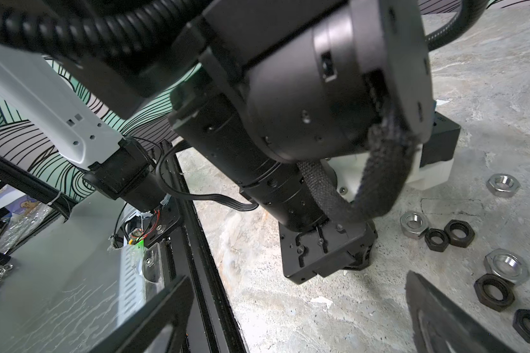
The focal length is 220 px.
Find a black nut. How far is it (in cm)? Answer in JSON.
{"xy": [489, 280], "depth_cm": 17.1}
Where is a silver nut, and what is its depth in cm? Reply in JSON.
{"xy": [504, 264], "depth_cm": 17.7}
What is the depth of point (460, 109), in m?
0.311
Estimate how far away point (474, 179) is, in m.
0.237
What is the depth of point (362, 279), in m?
0.214
